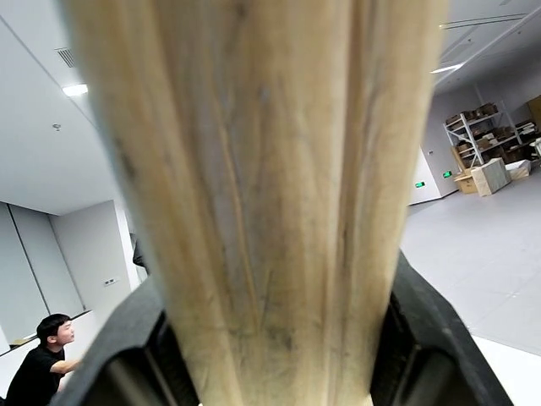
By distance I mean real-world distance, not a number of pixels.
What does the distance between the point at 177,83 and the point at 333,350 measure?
0.210 ft

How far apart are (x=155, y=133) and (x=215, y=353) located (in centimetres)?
5.0

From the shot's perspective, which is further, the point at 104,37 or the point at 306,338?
the point at 306,338

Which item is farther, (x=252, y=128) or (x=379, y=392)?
(x=379, y=392)

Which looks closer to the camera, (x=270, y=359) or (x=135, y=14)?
(x=135, y=14)

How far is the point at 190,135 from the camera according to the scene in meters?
0.04

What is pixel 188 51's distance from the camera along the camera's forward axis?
38 mm

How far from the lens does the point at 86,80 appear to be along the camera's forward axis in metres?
0.04

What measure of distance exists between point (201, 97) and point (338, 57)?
22mm

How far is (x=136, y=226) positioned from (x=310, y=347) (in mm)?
47

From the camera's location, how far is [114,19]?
0.119 ft

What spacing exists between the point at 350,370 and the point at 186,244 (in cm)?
5.1

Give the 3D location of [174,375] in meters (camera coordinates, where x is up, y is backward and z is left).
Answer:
(-0.037, -0.059, 0.024)

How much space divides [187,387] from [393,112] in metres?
0.07

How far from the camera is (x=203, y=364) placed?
0.06 metres

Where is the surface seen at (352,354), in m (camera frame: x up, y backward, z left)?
(-0.034, -0.062, -0.018)

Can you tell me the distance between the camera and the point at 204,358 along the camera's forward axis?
0.199 ft

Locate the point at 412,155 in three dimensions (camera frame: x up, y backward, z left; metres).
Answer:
(0.011, -0.047, -0.025)

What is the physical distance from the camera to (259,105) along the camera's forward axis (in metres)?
0.04

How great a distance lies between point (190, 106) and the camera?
4.1 cm

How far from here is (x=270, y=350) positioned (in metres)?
0.06
